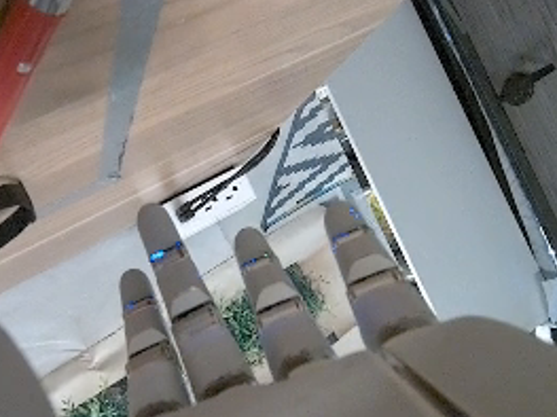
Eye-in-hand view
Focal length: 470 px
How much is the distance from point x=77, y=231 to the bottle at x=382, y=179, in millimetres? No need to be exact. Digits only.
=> not found
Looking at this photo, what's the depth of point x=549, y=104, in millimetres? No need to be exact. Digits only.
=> 1690
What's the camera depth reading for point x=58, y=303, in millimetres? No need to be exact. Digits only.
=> 564
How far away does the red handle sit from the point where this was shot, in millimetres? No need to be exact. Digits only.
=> 134
